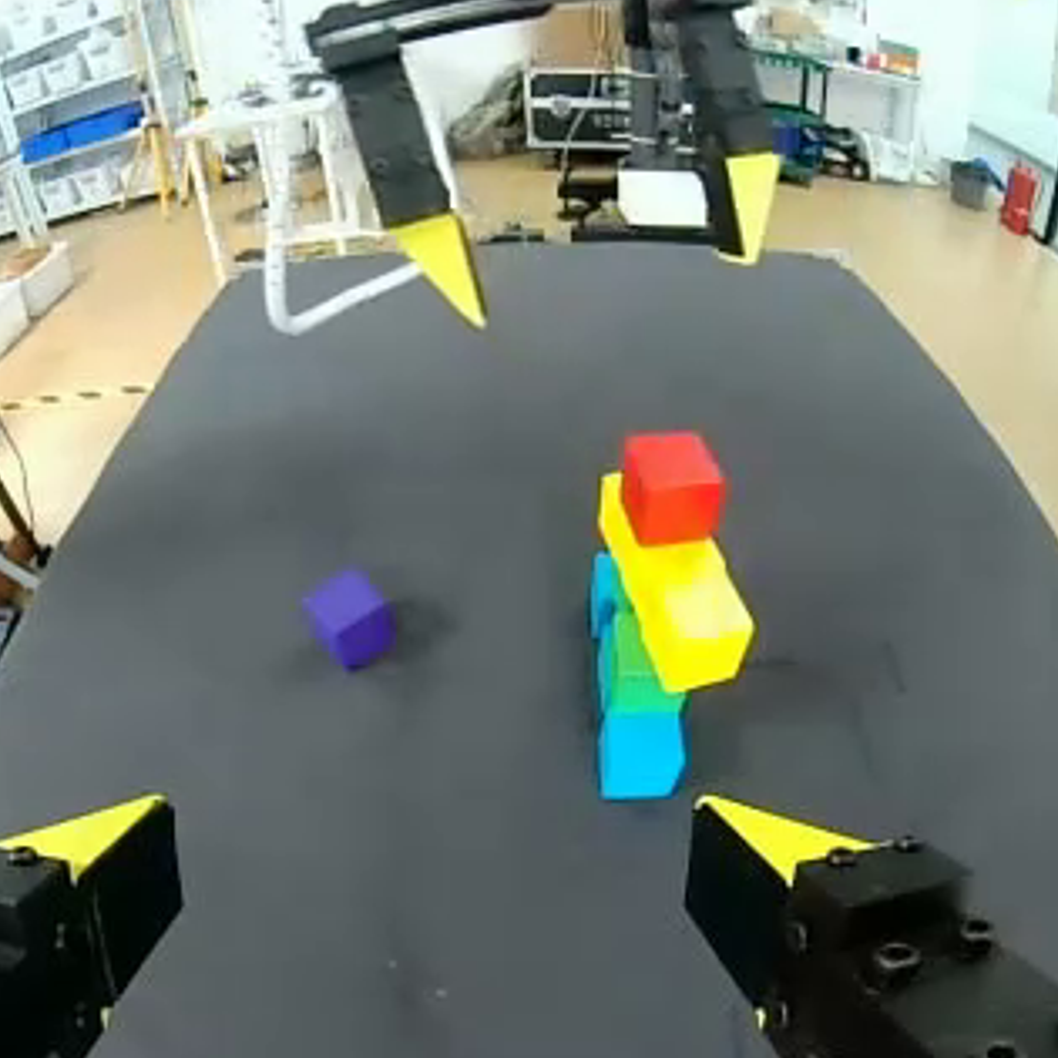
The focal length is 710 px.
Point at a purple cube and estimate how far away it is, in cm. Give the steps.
Pixel: (354, 616)
Edge pixels: (323, 581), (380, 656)
Size in pixels = sqrt((380 - 323)**2 + (656 - 581)**2) = 94 px
Real size ~ 4.6 cm
Distance from the camera = focal length * real size / size in pixels = 710 * 4.6 / 94 = 34.7 cm
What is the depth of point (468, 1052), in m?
0.215
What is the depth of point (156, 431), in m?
0.508
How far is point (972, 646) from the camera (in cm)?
31.3
